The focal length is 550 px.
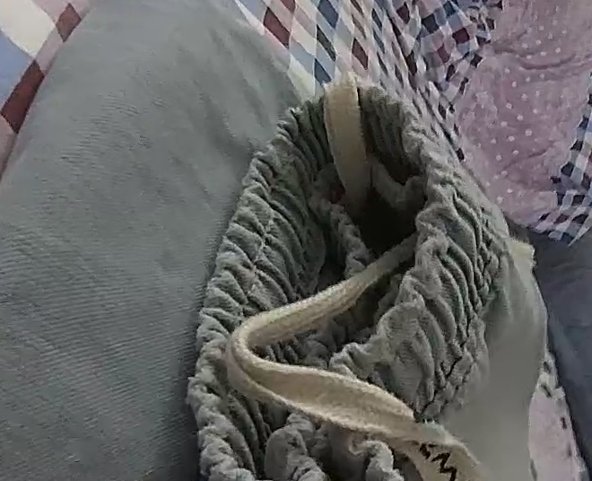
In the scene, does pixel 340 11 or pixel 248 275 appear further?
pixel 340 11

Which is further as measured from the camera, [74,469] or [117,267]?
[117,267]

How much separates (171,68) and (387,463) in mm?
127

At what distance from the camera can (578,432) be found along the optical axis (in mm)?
733

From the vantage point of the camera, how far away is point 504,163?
2.700 feet

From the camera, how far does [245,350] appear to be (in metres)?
0.122

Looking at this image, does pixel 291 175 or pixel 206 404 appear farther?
pixel 291 175

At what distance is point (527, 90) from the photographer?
0.834 metres

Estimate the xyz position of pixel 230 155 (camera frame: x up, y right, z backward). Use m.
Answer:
(0.029, -0.023, -0.185)

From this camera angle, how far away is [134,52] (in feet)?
0.490

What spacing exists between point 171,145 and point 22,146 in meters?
0.048

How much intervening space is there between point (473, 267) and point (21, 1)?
164mm

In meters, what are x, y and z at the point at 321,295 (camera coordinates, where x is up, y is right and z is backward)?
(-0.015, 0.007, -0.146)

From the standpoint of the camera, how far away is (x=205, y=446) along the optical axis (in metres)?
0.108

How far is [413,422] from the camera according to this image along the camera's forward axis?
5.18 inches

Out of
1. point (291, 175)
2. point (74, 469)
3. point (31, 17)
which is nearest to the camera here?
point (74, 469)

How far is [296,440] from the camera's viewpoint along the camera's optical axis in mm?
114

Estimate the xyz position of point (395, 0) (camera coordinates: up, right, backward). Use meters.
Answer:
(0.298, 0.107, -0.627)

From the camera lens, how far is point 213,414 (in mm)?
114

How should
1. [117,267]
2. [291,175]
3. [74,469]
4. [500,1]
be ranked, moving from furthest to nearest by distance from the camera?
1. [500,1]
2. [291,175]
3. [117,267]
4. [74,469]

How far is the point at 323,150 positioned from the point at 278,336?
80mm

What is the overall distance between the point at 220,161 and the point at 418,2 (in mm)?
590

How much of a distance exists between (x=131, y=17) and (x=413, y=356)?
0.433ft
